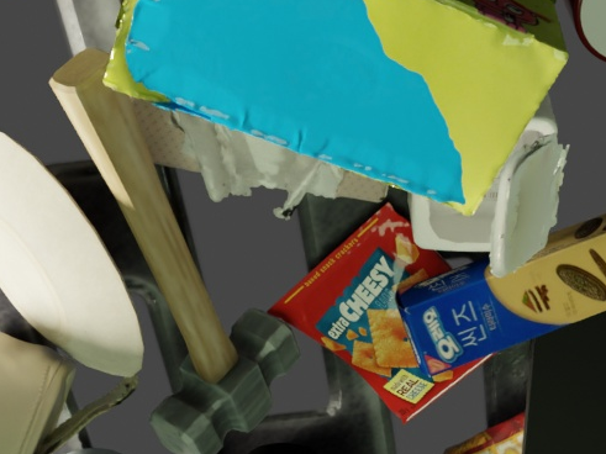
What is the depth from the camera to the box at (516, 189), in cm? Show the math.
Opposite edges: (421, 246), (566, 144)
Actual size parallel to the image plane ~ 11.6 cm
Size in pixels = sqrt((566 - 421)**2 + (246 - 144)**2) = 177 px
Focal length ~ 1130 px
Distance = focal length * actual size / size in pixels = 1130 * 11.6 / 177 = 74.1 cm
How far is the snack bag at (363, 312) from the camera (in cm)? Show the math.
Opposite edges: (328, 254), (452, 387)
Actual size parallel to the image plane ~ 13.6 cm
Size in pixels = sqrt((452 - 328)**2 + (387 - 254)**2) = 182 px
Distance = focal length * actual size / size in pixels = 1130 * 13.6 / 182 = 84.4 cm
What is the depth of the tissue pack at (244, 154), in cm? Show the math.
Opposite edges: (132, 104), (386, 196)
Actual size parallel to the image plane ~ 17.5 cm
Size in pixels = sqrt((386 - 132)**2 + (196 - 104)**2) = 270 px
Distance = focal length * actual size / size in pixels = 1130 * 17.5 / 270 = 73.2 cm
